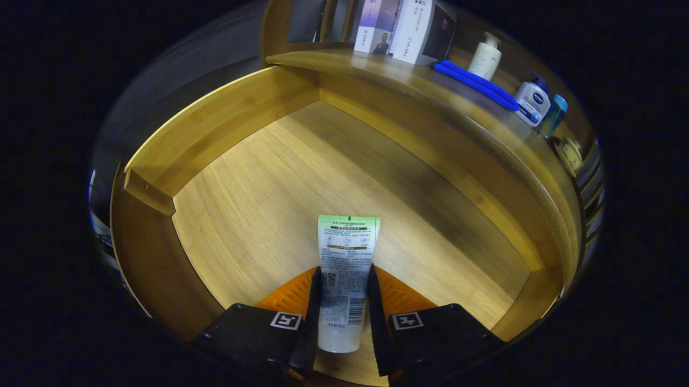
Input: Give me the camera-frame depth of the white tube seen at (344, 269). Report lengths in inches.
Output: 5.1 in.
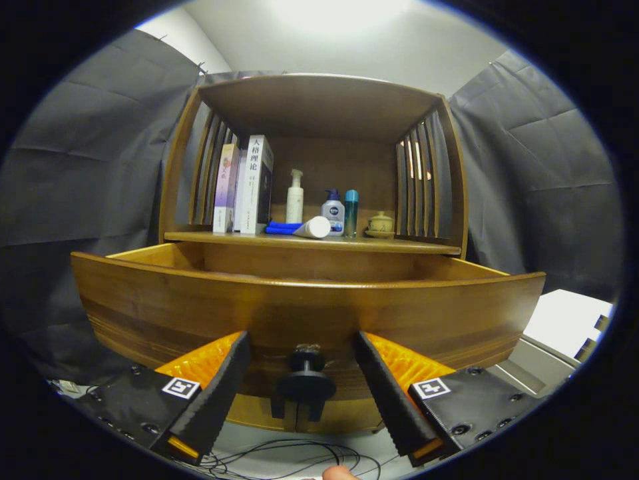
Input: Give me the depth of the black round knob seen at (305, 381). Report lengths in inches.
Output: 3.9 in.
